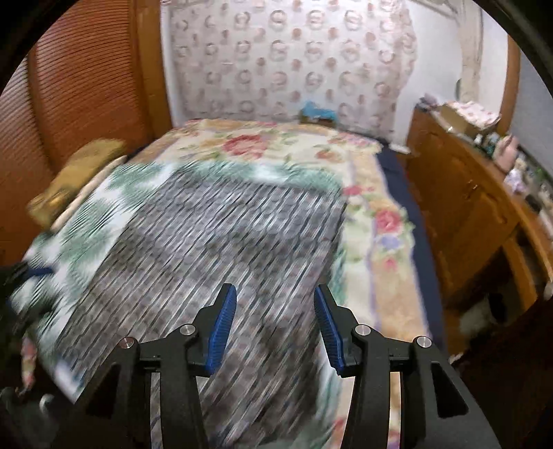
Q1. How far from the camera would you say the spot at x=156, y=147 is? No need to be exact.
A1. 1.10 m, roughly.

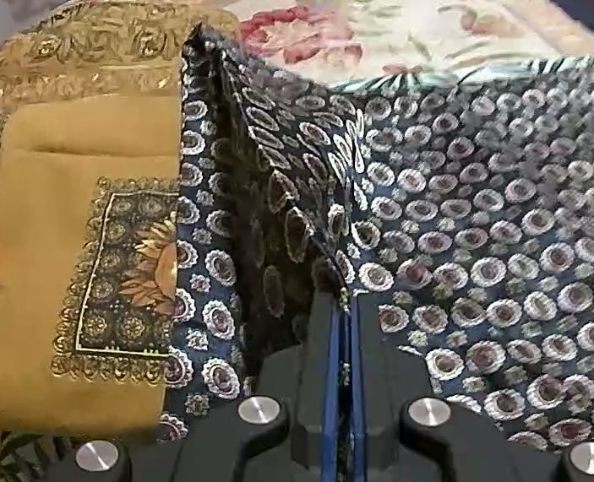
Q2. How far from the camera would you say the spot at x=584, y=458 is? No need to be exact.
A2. 0.06 m, roughly.

